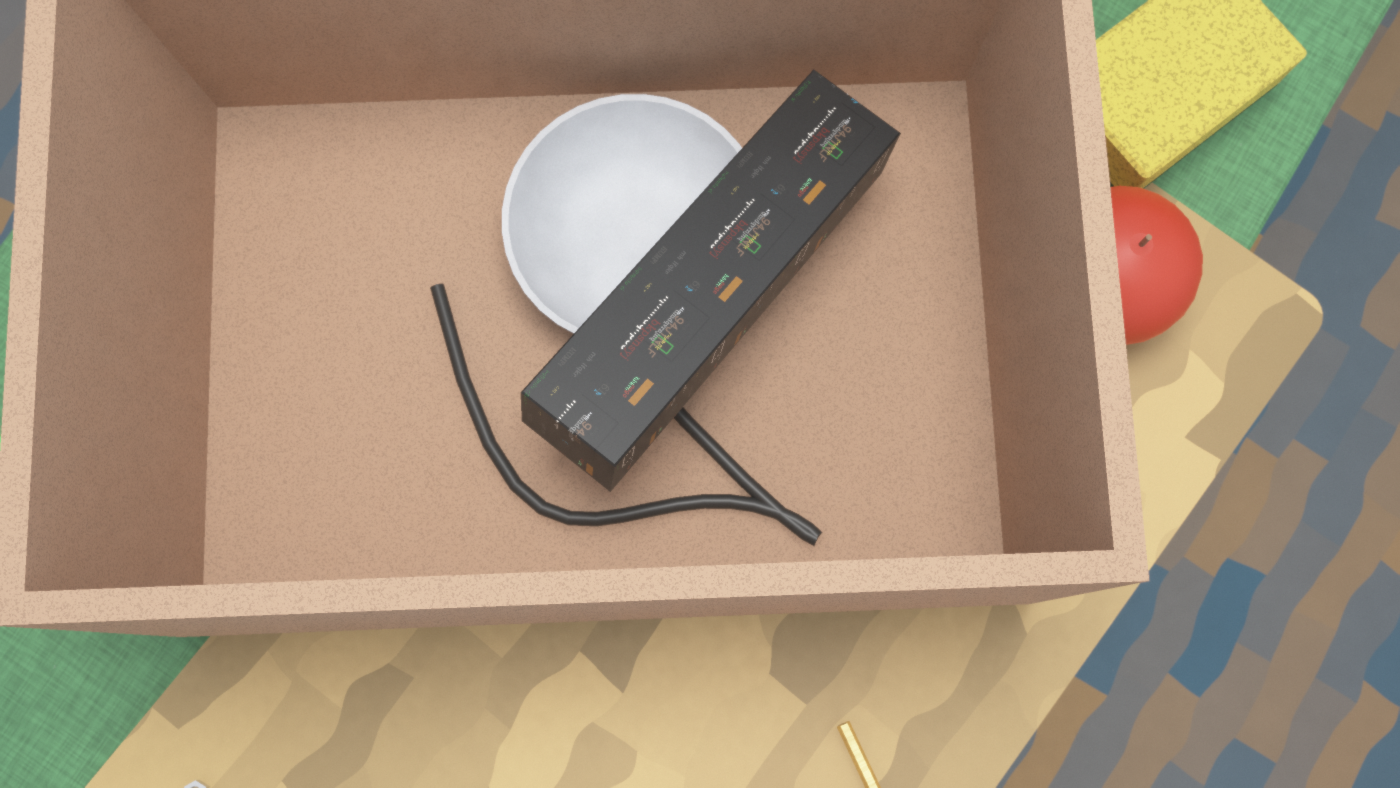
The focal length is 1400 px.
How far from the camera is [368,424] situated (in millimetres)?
639

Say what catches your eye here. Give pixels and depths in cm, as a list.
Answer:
- bowl (604,196): 65.5 cm
- box (707,280): 56.7 cm

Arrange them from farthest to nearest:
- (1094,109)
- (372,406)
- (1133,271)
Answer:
(372,406) > (1133,271) > (1094,109)

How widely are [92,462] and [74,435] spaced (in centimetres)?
1.8

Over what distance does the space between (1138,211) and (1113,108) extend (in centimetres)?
6.3

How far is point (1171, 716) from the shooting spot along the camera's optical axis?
1.342m

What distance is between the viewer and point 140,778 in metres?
0.611

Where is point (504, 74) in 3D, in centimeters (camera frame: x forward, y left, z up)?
(64.4, 9.0, 14.7)

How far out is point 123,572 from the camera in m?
0.538

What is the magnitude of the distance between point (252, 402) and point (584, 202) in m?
0.178

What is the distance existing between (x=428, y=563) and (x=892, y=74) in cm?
31.3

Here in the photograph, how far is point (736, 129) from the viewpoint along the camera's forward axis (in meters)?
0.666

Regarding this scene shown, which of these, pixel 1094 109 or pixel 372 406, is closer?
pixel 1094 109

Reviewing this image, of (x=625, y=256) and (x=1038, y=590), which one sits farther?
(x=625, y=256)

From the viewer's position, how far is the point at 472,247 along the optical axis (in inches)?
25.78

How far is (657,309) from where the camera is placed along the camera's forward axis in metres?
0.560

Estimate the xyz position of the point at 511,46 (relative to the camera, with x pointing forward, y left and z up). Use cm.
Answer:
(61.5, 8.3, 15.3)

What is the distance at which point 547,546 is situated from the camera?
2.060ft
